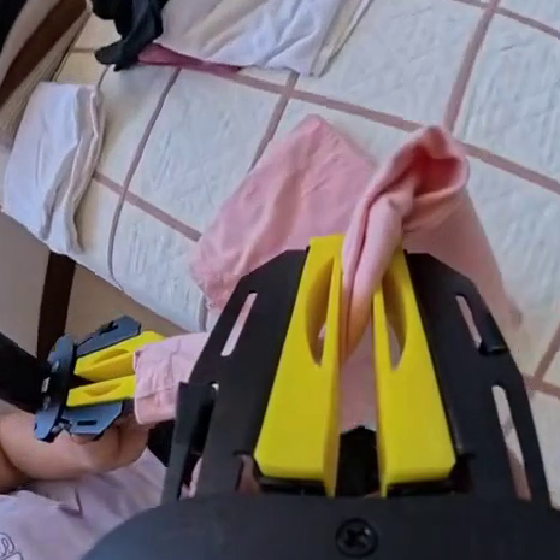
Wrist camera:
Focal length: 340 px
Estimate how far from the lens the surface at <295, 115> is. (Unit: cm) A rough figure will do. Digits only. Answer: 35
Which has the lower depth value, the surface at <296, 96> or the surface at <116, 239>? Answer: surface at <296, 96>
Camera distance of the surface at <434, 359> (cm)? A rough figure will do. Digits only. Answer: 7
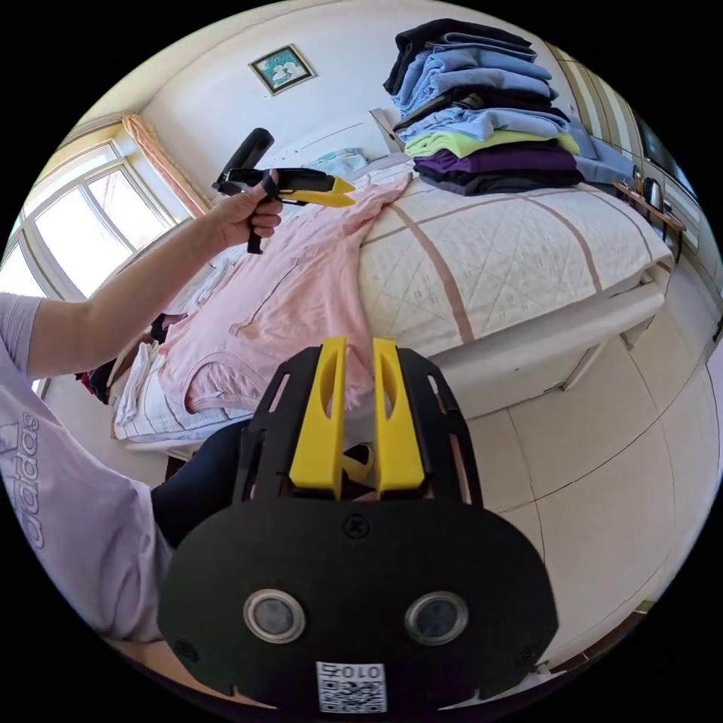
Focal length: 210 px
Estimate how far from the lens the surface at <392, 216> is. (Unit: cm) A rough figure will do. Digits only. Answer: 27
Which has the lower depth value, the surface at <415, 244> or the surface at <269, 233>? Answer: surface at <415, 244>
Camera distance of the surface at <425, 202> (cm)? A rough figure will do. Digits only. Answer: 27
